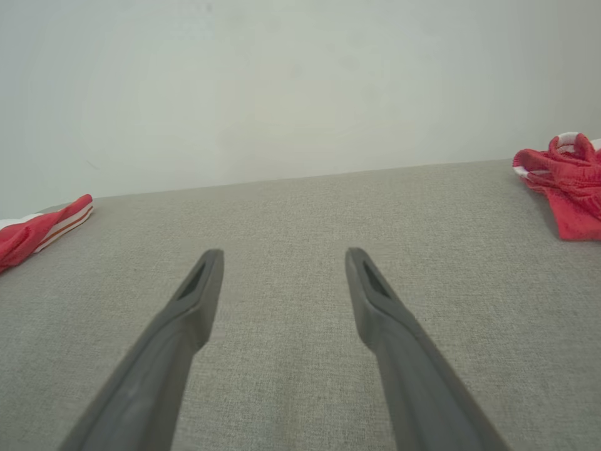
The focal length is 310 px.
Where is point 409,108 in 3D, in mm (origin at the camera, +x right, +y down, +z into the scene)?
(178, -192, 505)

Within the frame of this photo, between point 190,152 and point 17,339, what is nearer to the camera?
point 17,339

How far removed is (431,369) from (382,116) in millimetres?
513

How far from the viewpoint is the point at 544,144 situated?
0.498 meters

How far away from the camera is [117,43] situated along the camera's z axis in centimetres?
52.3

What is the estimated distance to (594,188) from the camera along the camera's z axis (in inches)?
9.08

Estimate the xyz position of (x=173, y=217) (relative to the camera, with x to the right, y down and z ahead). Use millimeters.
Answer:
(-158, -11, 378)

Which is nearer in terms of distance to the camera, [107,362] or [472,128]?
[107,362]

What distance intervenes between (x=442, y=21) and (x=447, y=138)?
17.4 centimetres

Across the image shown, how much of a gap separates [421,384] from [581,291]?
0.686ft

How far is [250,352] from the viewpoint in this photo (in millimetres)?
203

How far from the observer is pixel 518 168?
31.0 cm

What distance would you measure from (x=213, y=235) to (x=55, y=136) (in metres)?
0.589

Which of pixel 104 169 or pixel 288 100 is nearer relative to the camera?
pixel 288 100

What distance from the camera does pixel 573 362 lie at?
0.165 meters

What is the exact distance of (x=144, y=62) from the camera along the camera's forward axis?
0.533 m

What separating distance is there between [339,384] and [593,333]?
5.93 inches

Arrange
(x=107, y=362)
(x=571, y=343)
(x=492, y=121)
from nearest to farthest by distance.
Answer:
(x=571, y=343) < (x=107, y=362) < (x=492, y=121)

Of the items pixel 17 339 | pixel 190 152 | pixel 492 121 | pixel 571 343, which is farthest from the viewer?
pixel 190 152

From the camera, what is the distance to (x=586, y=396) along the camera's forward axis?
151 millimetres

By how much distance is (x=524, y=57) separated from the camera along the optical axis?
43.9cm

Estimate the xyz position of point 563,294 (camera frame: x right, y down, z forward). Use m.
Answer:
(0.172, 0.045, 0.199)

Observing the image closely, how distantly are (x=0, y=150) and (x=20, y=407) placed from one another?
779mm
